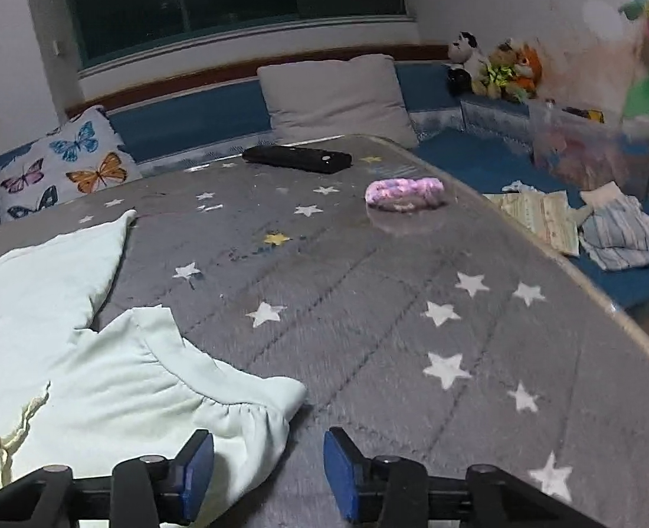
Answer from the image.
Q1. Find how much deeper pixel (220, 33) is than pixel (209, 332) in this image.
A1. 80.8 inches

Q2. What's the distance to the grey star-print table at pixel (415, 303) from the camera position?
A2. 10.0 inches

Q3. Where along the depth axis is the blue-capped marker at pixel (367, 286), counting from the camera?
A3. no blue-capped marker in view

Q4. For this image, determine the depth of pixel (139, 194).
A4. 21.2 inches

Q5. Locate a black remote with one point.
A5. (297, 159)

